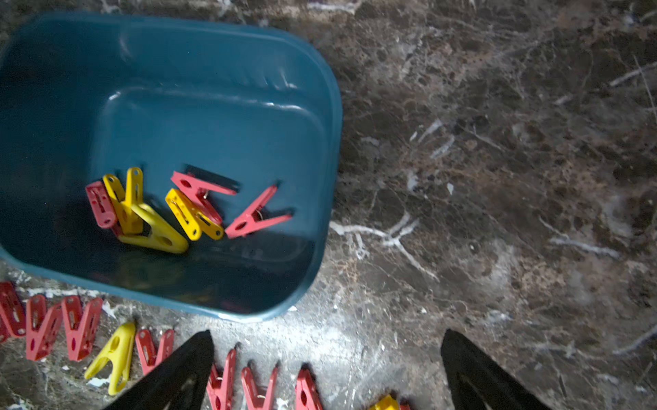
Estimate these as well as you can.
In the picture, if the yellow clothespin at pixel (195,222) slid a little to the left, would the sideways gap between the yellow clothespin at pixel (195,222) and the red clothespin at pixel (80,323) widen? -> no
If the camera image is displayed rotated a half-turn, which side, right or left, would the red clothespin at pixel (80,323) be on relative to the red peg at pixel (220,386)? -> right
Which side of the frame should the arm head for if it wants to avoid the red peg: right or left? -> right
Once the photo is flipped left to right, which side of the frame holds the yellow clothespin at pixel (195,222), right or left? -> right
